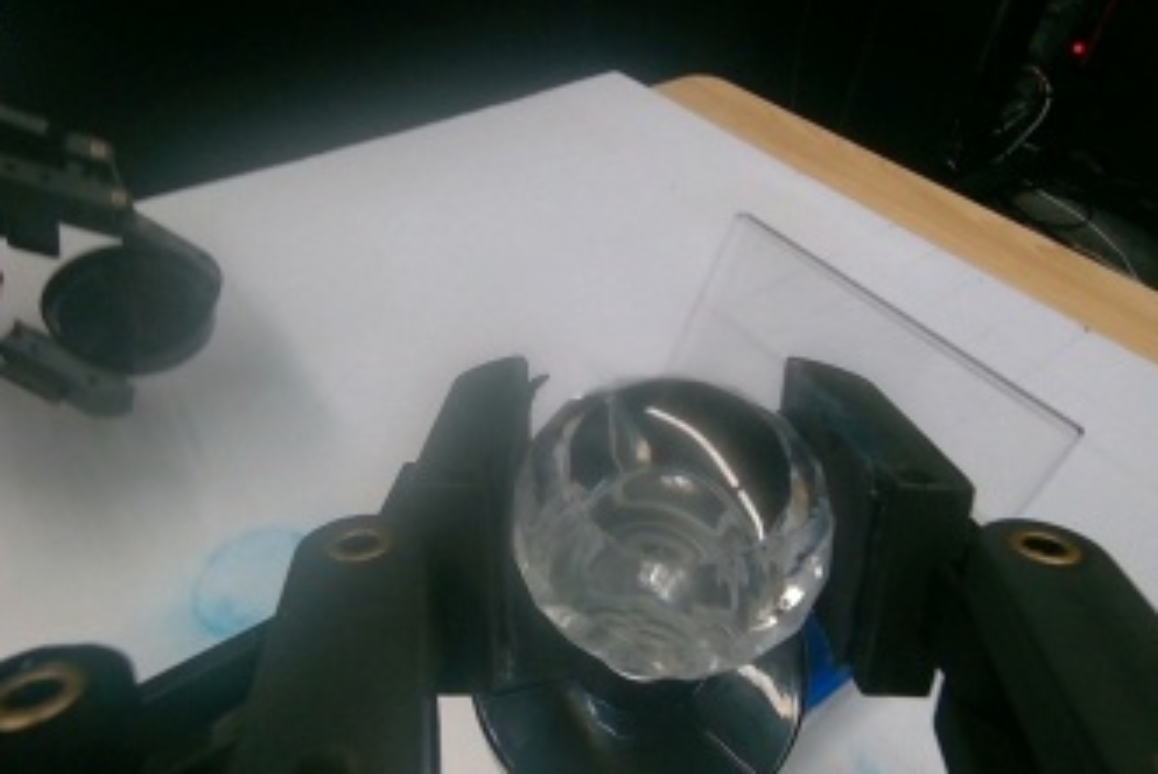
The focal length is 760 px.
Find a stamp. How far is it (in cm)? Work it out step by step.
Pixel: (666, 520)
Endpoints: (512, 530), (827, 530)
Apparent size = 827 − 512 = 315 px
Real size ≈ 3.4 cm
Distance = focal length × real size / apparent size = 760 × 3.4 / 315 = 8.2 cm
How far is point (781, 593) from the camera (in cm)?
8.0
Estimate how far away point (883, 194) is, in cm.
51.6
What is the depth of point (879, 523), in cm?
7.7
